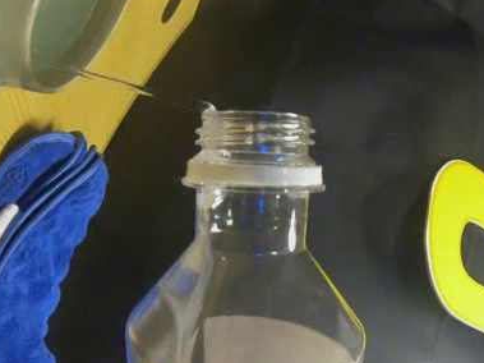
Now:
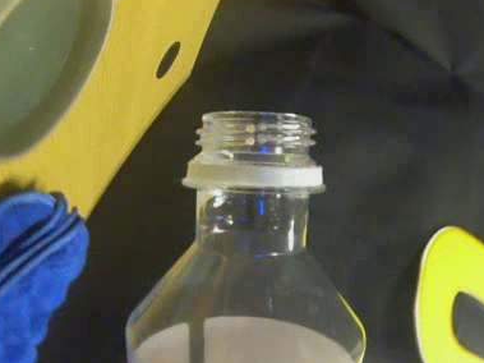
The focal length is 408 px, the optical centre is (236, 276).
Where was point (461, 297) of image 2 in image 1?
[470, 227]
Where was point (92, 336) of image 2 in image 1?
[113, 265]
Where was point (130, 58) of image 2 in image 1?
[136, 5]
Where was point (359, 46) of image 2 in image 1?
out of view
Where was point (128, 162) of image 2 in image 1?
[136, 104]
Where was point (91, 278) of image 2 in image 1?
[110, 211]
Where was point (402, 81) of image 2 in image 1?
[406, 19]
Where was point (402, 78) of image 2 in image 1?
[406, 17]
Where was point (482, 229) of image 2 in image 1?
out of view
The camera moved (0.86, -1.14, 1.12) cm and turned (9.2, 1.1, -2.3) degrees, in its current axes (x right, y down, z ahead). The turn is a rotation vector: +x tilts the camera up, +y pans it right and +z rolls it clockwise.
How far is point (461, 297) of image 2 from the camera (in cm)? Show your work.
In image 1: (470, 227)
Lens distortion: too large to triangulate
Estimated depth: about 56.3 cm
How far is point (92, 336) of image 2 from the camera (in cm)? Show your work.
In image 1: (113, 265)
Lens distortion: too large to triangulate
Estimated depth: about 40.3 cm
